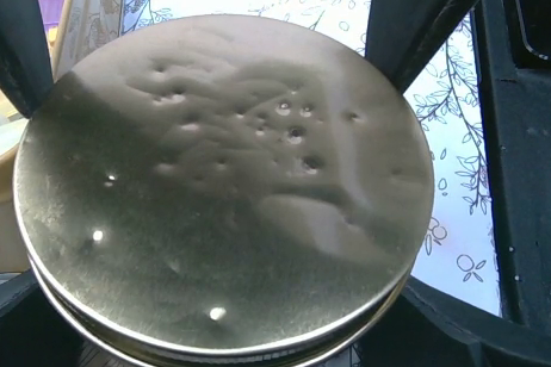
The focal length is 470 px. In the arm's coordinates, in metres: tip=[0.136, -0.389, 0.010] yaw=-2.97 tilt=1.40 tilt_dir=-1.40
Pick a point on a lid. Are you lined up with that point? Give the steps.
Lid: at (224, 174)
Spot straight below the gripper: (220, 258)
Error right in the picture ≈ 0.000 m
Error up in the picture ≈ -0.011 m (measured parallel to the ground, though from here the point appears above the landing spot)
Picture right, in the arm's axes = (cos(yaw), sin(yaw)) = (cos(-2.97), sin(-2.97)) = (-0.985, -0.171)
Picture up, in the arm's axes = (-sin(yaw), cos(yaw)) = (0.171, -0.985)
Move = error right * picture right + error up * picture up = 0.000 * (-0.985, -0.171) + (-0.011) * (0.171, -0.985) = (-0.002, 0.011) m
Target = tip + move = (0.136, -0.389) + (-0.002, 0.011) = (0.134, -0.378) m
Distance to move = sqrt((-0.002)^2 + 0.011^2) = 0.011 m
Lined up (within 0.02 m)? 0.011 < 0.02, so yes
